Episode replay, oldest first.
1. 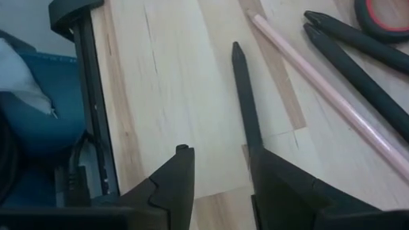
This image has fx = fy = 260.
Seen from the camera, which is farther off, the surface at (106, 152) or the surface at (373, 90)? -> The surface at (106, 152)
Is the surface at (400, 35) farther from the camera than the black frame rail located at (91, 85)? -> No
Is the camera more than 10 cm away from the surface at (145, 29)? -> Yes
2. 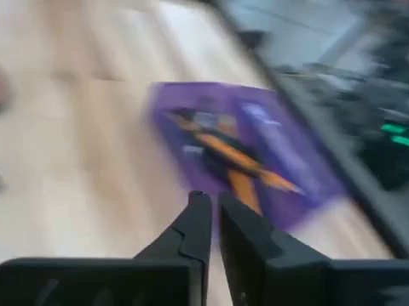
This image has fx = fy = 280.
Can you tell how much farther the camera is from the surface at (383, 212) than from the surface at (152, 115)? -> Approximately 13.9 cm
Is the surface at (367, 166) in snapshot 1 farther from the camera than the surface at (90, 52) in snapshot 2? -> No
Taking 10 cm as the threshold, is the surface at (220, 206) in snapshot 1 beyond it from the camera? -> Yes
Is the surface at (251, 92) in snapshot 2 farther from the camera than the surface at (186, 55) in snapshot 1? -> Yes
